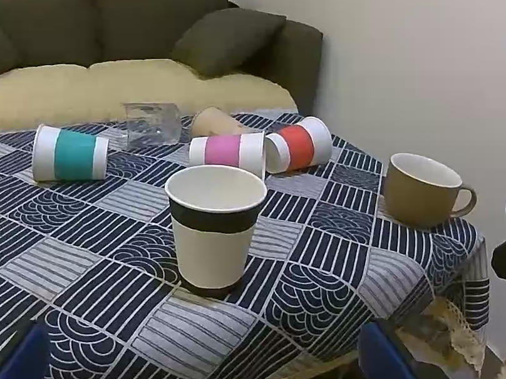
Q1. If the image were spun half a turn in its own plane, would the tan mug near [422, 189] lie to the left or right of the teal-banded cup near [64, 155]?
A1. left

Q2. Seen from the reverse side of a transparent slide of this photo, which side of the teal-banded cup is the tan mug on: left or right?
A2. left

